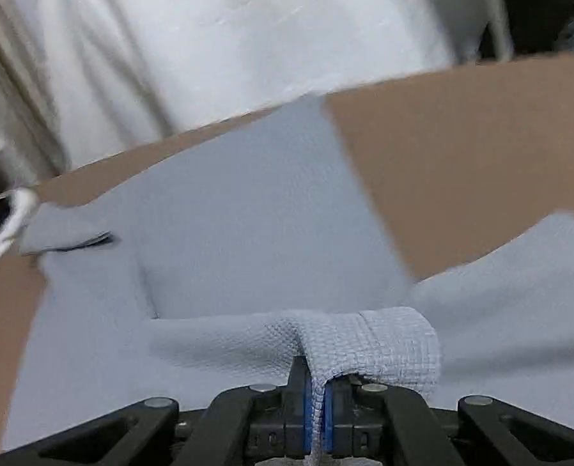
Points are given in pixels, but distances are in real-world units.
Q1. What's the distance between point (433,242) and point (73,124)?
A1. 40.7 inches

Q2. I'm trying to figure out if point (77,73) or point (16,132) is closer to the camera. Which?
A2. Point (77,73)

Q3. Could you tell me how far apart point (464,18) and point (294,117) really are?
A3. 19.0 inches

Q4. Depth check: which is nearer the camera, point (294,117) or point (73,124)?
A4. Point (294,117)

